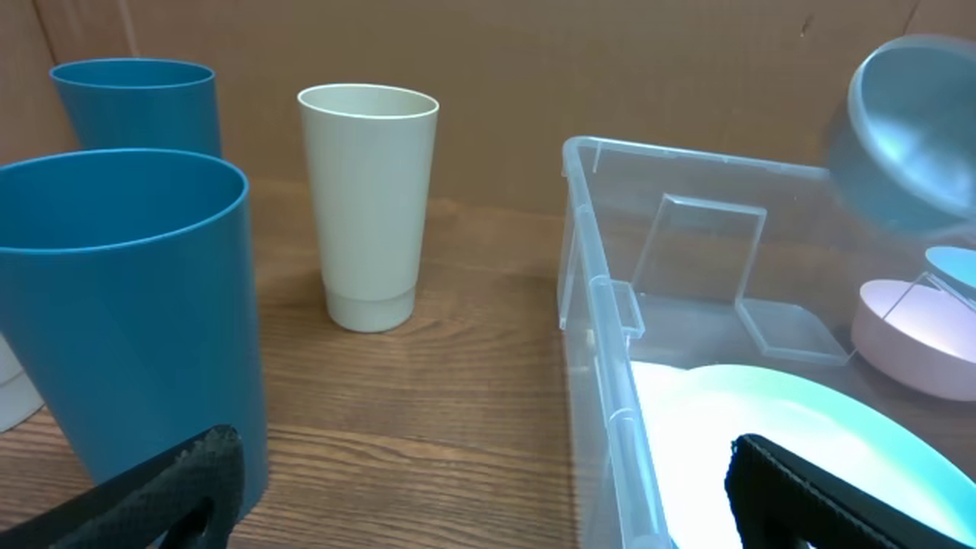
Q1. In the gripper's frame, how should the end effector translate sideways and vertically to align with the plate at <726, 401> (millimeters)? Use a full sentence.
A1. The sideways and vertical offset from the gripper's axis to the plate at <726, 401> is 154mm to the right and 141mm down.

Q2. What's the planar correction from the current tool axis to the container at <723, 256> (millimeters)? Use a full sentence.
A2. To center the container at <723, 256> on the tool axis, the gripper moves 212mm to the right and 109mm down.

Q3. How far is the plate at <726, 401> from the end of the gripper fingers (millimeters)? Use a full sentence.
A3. Measured at the fingertips, my distance to the plate at <726, 401> is 275mm.

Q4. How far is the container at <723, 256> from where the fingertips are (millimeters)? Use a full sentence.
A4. The container at <723, 256> is located 415mm from the end effector's fingertips.

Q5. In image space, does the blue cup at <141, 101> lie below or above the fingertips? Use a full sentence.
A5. In the image, the blue cup at <141, 101> is above the fingertips.

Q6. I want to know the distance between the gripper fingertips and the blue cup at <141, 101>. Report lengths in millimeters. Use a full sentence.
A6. From the fingertips, the distance to the blue cup at <141, 101> comes to 315mm.

